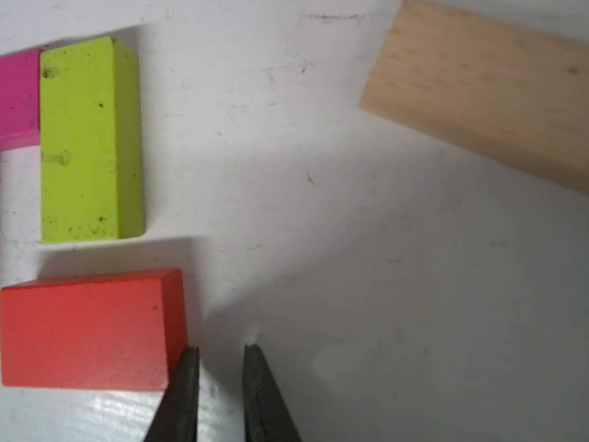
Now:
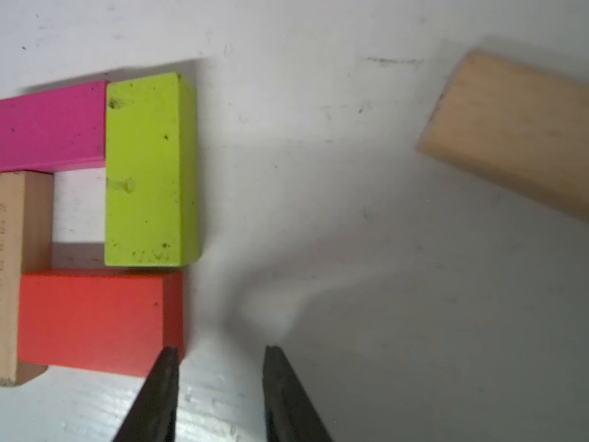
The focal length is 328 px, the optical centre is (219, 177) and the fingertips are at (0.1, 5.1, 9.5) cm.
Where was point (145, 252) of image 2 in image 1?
[81, 227]
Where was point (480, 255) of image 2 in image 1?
[424, 214]
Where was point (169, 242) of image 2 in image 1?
[106, 216]
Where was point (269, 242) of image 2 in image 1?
[214, 213]
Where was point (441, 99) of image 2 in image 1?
[381, 52]
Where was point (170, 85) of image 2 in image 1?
[105, 50]
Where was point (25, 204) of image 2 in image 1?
out of view
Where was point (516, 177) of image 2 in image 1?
[452, 126]
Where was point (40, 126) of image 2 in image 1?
out of view
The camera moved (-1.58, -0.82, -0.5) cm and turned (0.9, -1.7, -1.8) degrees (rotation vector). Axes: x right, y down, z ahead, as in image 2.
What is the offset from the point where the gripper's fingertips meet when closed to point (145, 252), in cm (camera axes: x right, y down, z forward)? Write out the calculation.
Match in image 1: (81, 227)
Lens distortion: small
Without the rotation = (81, 227) rotated by (-0.9, 1.7, 1.8) degrees = (90, 227)
Disparity in x = 90 - 145 = -55 px
Pixels from centre = 90 - 219 = -129 px
Depth = (focal length × move right - pixels from centre × move ahead) / disparity = (328 × (-1.58) - (-129) × (-0.5)) / (-55) = (-518.24 - 64.5) / (-55) = -582.74 / (-55) = 10.6 cm
Right of the camera = (x - centre x) × depth / focal length = (145 - 219) × 10.6 / 328 = -2.4 cm
Down from the camera = (y - centre y) × depth / focal length = (252 - 177) × 10.6 / 328 = 2.4 cm
From the fingertips = (right, down, depth) - fingertips = (-2.4, 2.4, 10.6) - (0.1, 5.1, 9.5) = (-2.5, -2.7, 1.1) cm
Between the fingers? no
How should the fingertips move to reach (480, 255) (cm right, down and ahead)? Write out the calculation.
Match in image 1: (424, 214)
Lens distortion: small
Without the rotation = (424, 214) rotated by (-0.9, 1.7, 1.8) degrees = (437, 227)
Disparity in x = 437 - 480 = -43 px
Pixels from centre = 437 - 219 = 218 px
Depth = (focal length × move right - pixels from centre × move ahead) / disparity = (328 × (-1.58) - 218 × (-0.5)) / (-43) = (-518.24 - (-109)) / (-43) = -409.24 / (-43) = 9.5 cm
Right of the camera ≈ 7.6 cm
Down from the camera ≈ 2.1 cm
From the fingertips = (right, down, depth) - fingertips = (7.6, 2.1, 9.5) - (0.1, 5.1, 9.5) = (7.5, -3.0, 0.0) cm
Between the fingers? no
